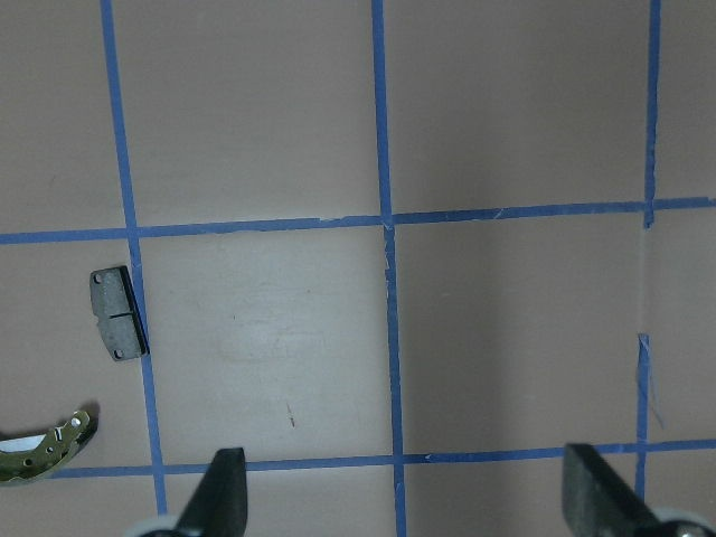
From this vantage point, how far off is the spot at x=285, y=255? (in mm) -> 488mm
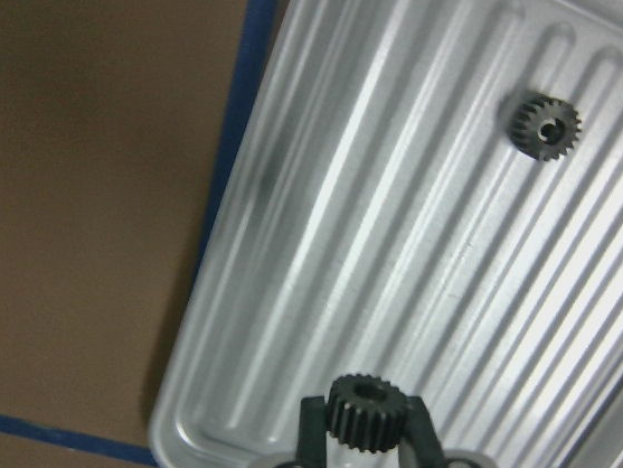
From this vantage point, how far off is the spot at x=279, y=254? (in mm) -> 208mm
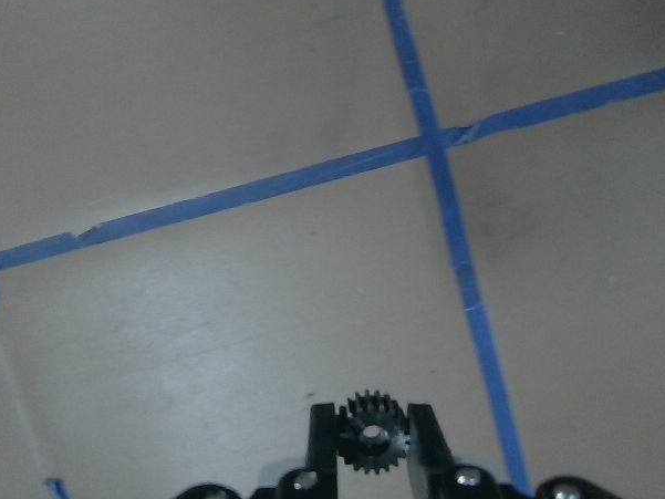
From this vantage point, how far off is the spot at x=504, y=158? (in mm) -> 252mm
